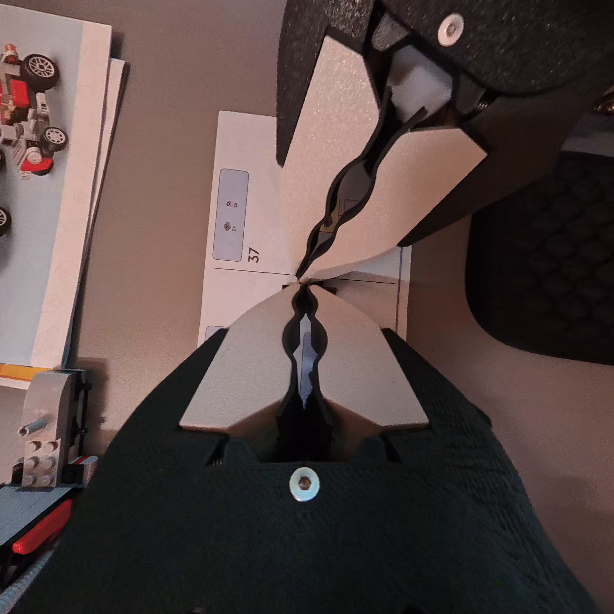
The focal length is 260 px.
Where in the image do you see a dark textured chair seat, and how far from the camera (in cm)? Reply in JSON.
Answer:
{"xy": [544, 259], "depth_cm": 15.0}

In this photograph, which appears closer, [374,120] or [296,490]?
[296,490]

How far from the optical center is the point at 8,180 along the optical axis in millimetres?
145

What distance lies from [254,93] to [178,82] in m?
0.045

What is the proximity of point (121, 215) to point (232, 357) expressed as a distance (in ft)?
0.424

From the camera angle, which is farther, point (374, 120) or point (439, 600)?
point (374, 120)

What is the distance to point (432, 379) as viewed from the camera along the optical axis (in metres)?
0.075

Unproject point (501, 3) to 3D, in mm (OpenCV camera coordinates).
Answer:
(47, -73, 62)

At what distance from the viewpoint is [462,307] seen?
0.165 m

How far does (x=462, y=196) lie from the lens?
91 millimetres

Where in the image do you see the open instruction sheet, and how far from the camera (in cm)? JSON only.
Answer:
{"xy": [246, 199], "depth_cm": 15.7}

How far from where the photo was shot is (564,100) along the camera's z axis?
71mm

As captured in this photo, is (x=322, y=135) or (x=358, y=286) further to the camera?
(x=358, y=286)

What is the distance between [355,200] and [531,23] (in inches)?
4.02

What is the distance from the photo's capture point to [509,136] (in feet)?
0.255

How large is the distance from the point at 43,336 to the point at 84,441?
6.3 centimetres

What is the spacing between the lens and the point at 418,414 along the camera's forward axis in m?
0.066

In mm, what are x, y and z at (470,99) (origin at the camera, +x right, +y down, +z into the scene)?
(48, -61, 76)

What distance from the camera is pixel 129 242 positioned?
0.496ft
